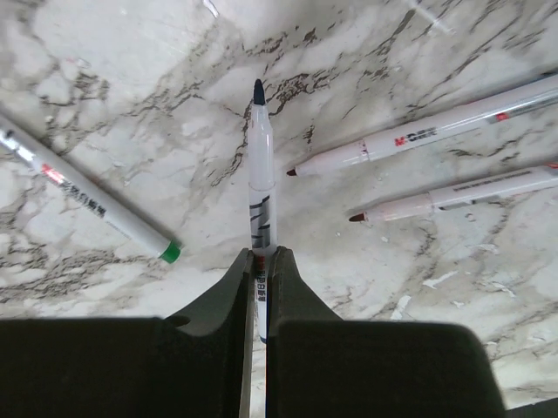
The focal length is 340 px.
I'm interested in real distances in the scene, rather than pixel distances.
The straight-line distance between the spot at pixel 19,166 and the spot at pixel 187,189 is 2.9 inches.
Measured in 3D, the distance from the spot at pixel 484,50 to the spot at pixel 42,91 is 6.4 inches.
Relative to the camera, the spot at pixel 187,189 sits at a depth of 6.0 inches.
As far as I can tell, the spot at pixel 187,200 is 6.2 inches from the camera.
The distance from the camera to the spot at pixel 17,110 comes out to 5.2 inches.
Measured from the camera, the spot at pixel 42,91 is 5.1 inches away.
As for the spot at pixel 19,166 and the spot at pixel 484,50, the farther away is the spot at pixel 19,166.
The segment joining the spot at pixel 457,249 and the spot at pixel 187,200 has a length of 5.3 inches.
